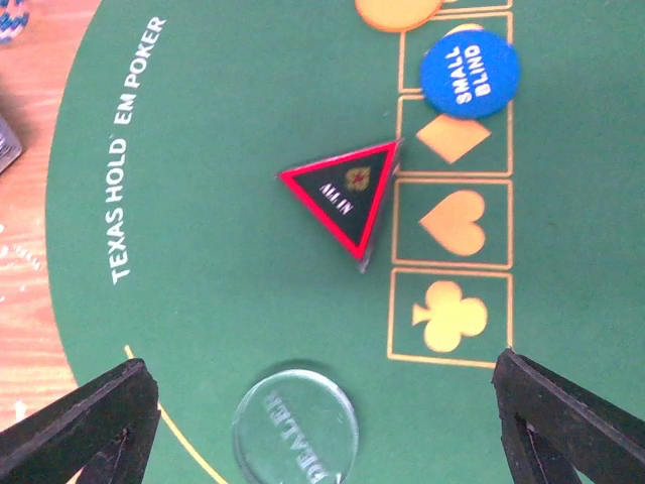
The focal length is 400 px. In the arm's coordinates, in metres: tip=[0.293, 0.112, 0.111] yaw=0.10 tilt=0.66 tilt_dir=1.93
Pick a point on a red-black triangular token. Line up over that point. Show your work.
Red-black triangular token: at (341, 189)
Going straight down, the gripper lands at: (366, 346)
Offset right in the image ≈ -0.008 m
Offset up in the image ≈ 0.076 m
Image right, in the arm's axes = (cos(yaw), sin(yaw)) = (cos(0.10), sin(0.10)) = (0.995, 0.100)
Image up, in the arm's axes = (-sin(yaw), cos(yaw)) = (-0.100, 0.995)
Move = offset right * image right + offset up * image up = -0.008 * (0.995, 0.100) + 0.076 * (-0.100, 0.995) = (-0.016, 0.075) m
New position = tip + move = (0.293, 0.112) + (-0.016, 0.075) = (0.277, 0.187) m
Distance to move = sqrt((-0.016)^2 + 0.075^2) = 0.077 m
Lined up already (within 0.02 m)? 0.077 >= 0.02, so no
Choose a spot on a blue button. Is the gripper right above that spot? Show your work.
Blue button: at (471, 68)
Going straight down, the gripper lands at: (366, 346)
Offset right in the image ≈ 0.058 m
Offset up in the image ≈ 0.137 m
Image right, in the arm's axes = (cos(yaw), sin(yaw)) = (cos(0.10), sin(0.10)) = (0.995, 0.100)
Image up, in the arm's axes = (-sin(yaw), cos(yaw)) = (-0.100, 0.995)
Move = offset right * image right + offset up * image up = 0.058 * (0.995, 0.100) + 0.137 * (-0.100, 0.995) = (0.044, 0.142) m
New position = tip + move = (0.293, 0.112) + (0.044, 0.142) = (0.337, 0.254) m
Distance to move = sqrt(0.044^2 + 0.142^2) = 0.149 m
Lined up (within 0.02 m)? 0.149 >= 0.02, so no
